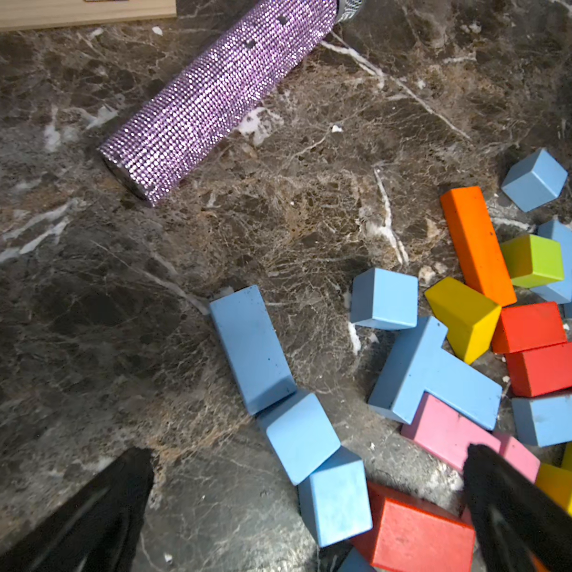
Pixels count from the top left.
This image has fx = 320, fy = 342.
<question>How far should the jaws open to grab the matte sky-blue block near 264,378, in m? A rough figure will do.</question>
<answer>0.03 m</answer>
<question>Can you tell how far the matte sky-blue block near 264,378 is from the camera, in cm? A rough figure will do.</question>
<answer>17 cm</answer>
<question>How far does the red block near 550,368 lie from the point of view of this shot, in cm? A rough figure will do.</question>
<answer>23 cm</answer>
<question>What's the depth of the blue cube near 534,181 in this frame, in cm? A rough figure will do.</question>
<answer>26 cm</answer>
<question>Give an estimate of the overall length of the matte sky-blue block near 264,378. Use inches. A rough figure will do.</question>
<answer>2 in</answer>
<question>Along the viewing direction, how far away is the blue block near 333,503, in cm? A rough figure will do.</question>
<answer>15 cm</answer>
